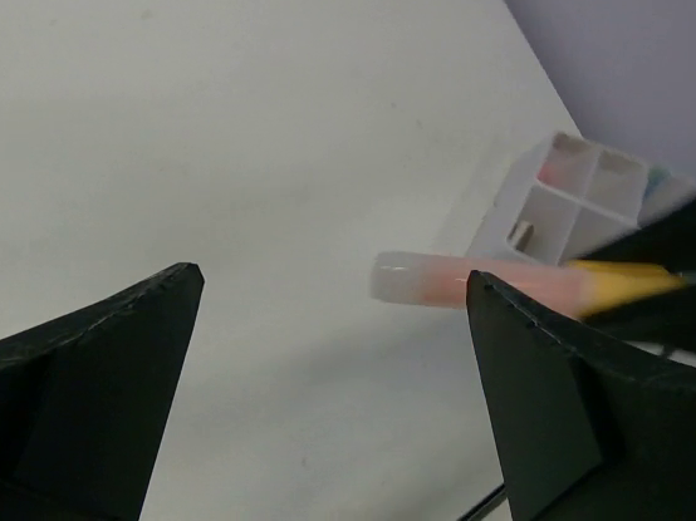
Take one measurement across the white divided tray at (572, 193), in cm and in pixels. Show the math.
Real span ≈ 21.2 cm
Edge pixels: (471, 243), (639, 159)
Span in pixels = √((639 − 471)² + (243 − 159)²) = 188 px
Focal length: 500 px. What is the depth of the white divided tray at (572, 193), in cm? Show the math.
Distance = focal length × real span ÷ span in pixels = 500 × 21.2 ÷ 188 = 56.4 cm
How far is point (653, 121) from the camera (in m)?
0.661
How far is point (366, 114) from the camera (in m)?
0.552
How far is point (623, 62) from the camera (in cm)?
67.0
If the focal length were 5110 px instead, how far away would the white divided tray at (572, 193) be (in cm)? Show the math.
Distance = focal length × real span ÷ span in pixels = 5110 × 21.2 ÷ 188 = 576.2 cm
